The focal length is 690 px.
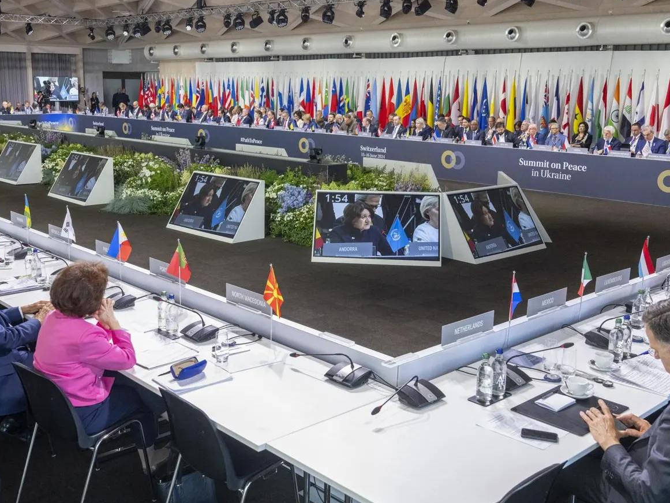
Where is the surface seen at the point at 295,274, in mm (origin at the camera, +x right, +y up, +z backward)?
(-426, -240, -7405)

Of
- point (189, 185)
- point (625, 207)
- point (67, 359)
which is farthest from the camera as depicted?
point (625, 207)

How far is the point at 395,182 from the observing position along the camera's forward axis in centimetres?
862

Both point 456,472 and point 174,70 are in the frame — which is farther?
point 174,70

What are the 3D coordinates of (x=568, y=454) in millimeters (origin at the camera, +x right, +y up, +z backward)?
(880, -765, -2671)

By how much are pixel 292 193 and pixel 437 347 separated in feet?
19.0

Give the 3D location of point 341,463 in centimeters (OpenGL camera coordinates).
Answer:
(2, -78, -255)

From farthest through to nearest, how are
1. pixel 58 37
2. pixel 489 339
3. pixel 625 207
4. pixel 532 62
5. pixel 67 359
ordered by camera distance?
pixel 58 37, pixel 532 62, pixel 625 207, pixel 489 339, pixel 67 359

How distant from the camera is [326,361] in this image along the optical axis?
3537 millimetres

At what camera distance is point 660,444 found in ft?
7.67

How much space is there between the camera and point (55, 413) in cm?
309

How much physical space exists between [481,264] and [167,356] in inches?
200

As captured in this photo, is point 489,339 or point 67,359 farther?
point 489,339

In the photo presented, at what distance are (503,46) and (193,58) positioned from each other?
529 inches

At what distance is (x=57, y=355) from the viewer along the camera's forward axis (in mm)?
3105

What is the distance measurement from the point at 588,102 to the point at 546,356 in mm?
14300

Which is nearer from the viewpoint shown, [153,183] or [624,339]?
[624,339]

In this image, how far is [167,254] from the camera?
817cm

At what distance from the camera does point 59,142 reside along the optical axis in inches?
565

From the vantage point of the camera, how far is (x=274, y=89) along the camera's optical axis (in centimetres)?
2358

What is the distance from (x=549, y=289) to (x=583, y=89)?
430 inches

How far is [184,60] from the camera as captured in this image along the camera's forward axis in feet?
88.7

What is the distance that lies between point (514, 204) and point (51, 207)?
285 inches
